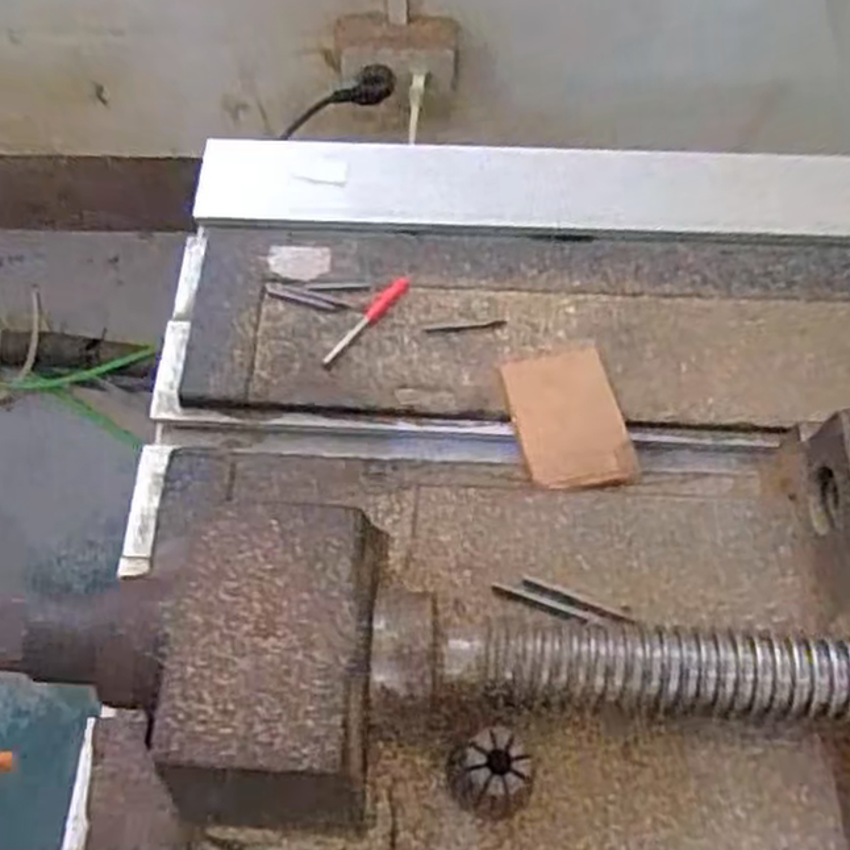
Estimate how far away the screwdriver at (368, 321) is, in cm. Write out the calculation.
Edges: (407, 278), (322, 364)
Real span parallel to the image plane: about 4.8 cm
Span in pixels = sqrt((407 - 322)^2 + (364 - 278)^2) = 121 px
Focal length: about 940 px
Distance = focal length * real span / span in pixels = 940 * 4.8 / 121 = 37.3 cm
